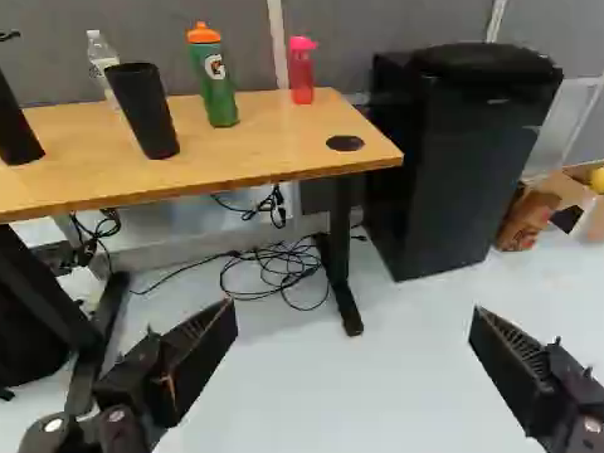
* **black cabinet pixel:** (x=436, y=169)
* **point (x=160, y=443) observed depth (inches):** 35
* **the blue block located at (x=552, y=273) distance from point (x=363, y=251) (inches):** Blue block not visible.
* **depth reading for the table located at (x=272, y=136) (inches):** 31
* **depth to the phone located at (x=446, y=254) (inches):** No phone in this image.
